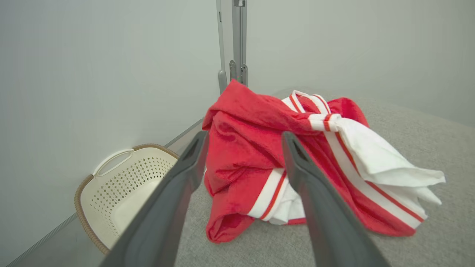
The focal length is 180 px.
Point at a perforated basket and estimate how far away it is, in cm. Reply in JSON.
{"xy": [114, 191], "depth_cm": 54.7}
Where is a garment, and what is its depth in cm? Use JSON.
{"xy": [236, 189], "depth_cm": 15.7}
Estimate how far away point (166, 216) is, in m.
0.061
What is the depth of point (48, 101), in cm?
35.3
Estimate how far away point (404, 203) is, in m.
0.151
